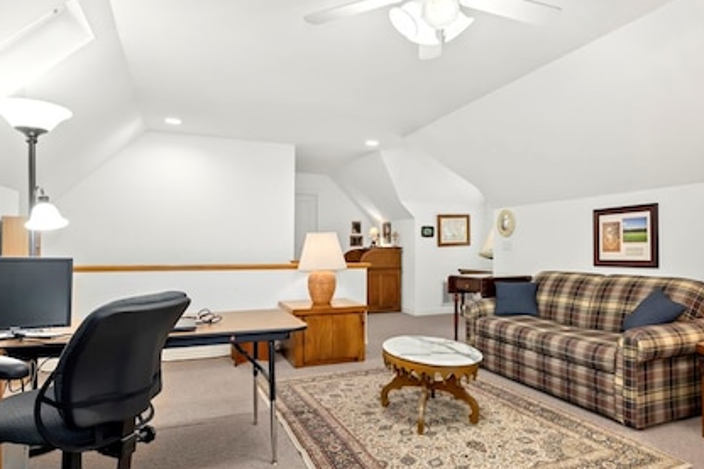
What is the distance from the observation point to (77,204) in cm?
571

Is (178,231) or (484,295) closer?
(484,295)

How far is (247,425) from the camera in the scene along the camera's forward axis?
306 cm

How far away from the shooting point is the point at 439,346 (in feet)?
10.8

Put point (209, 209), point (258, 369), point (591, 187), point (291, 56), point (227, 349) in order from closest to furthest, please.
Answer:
point (258, 369) < point (291, 56) < point (591, 187) < point (227, 349) < point (209, 209)

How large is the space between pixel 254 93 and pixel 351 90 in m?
0.86

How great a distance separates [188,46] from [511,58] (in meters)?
2.19

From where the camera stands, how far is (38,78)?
2991mm

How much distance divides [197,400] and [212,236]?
285 cm

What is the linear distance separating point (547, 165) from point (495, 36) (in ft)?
6.26

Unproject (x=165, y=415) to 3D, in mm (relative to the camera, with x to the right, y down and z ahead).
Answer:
(-1264, 1253, 3319)

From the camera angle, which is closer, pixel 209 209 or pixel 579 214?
pixel 579 214

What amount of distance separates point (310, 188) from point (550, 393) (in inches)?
237

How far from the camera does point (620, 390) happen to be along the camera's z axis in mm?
2794

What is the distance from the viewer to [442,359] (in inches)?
114

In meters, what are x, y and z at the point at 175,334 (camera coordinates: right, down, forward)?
(-0.85, 0.50, 2.39)

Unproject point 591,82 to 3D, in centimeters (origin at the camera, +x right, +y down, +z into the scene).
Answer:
(174, -109, 333)

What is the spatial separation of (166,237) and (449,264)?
4309 mm

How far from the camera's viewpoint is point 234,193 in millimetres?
6195

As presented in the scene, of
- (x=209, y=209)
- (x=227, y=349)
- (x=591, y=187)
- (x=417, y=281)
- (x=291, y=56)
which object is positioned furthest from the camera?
(x=417, y=281)

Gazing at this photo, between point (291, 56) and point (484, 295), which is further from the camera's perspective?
point (484, 295)

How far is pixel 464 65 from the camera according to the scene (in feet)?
11.4

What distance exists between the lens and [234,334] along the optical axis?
2.44 m
